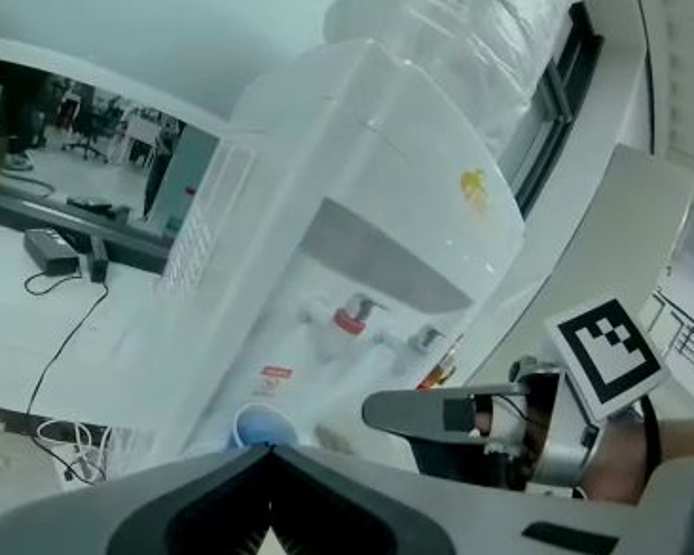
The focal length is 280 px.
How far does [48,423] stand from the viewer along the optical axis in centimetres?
35.2

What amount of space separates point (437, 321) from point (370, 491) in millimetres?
306

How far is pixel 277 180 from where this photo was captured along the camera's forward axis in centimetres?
17.0

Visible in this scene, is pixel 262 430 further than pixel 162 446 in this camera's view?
Yes

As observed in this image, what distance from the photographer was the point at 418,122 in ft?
0.604

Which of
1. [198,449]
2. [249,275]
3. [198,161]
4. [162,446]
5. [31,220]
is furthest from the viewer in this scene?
[198,161]

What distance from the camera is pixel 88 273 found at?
44.2cm

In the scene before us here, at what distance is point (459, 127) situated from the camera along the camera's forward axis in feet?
0.671

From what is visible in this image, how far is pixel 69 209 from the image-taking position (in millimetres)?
554

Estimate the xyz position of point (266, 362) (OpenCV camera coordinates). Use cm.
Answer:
(-7.5, 8.2, 25.7)

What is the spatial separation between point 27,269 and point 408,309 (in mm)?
673

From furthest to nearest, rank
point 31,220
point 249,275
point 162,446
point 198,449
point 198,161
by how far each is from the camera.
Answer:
point 198,161 > point 31,220 > point 198,449 > point 162,446 > point 249,275

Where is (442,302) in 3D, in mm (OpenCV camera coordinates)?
(110, 27, 334)

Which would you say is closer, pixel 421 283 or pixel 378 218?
pixel 378 218

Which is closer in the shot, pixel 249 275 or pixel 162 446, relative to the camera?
pixel 249 275

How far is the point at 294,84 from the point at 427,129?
0.105 metres

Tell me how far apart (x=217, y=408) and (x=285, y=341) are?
0.331 feet

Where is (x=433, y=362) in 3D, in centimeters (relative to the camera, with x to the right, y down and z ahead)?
(11.5, 10.8, 36.9)

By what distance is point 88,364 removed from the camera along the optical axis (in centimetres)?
37.2

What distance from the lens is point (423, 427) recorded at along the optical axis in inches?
6.94

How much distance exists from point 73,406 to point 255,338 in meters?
0.542

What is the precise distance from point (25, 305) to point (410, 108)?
23.69 inches

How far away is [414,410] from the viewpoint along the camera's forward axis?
18.3cm
